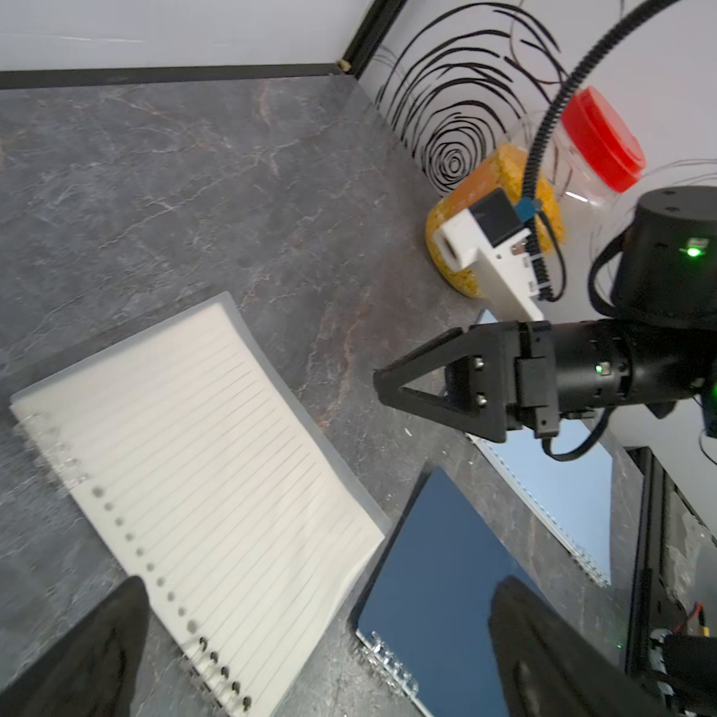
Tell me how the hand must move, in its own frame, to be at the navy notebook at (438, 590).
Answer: right 90 millimeters, down 203 millimeters, forward 142 millimeters
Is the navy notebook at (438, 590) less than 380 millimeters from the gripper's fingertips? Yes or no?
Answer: yes
